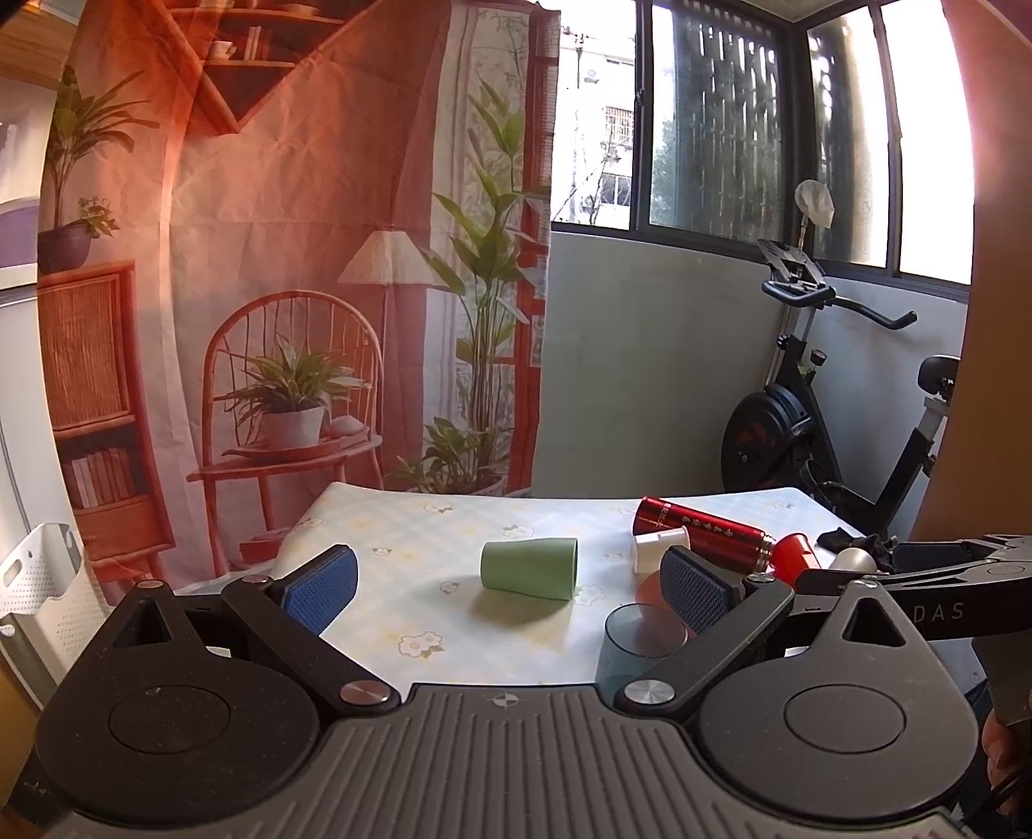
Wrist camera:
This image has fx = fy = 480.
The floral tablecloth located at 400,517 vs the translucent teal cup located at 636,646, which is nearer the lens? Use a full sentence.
Comparing how far the floral tablecloth located at 400,517 and the translucent teal cup located at 636,646 are from the camera, the nearer is the translucent teal cup.

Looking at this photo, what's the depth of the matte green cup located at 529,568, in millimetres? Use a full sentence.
From the lens, the matte green cup located at 529,568 is about 504 mm away.

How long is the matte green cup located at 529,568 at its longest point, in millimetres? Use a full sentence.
Lengthwise, the matte green cup located at 529,568 comes in at around 107 mm.

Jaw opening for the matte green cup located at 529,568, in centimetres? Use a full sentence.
The matte green cup located at 529,568 measures 6.4 cm across.

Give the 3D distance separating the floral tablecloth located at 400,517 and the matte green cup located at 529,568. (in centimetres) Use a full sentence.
The vector from the floral tablecloth located at 400,517 to the matte green cup located at 529,568 has a length of 25.6 cm.

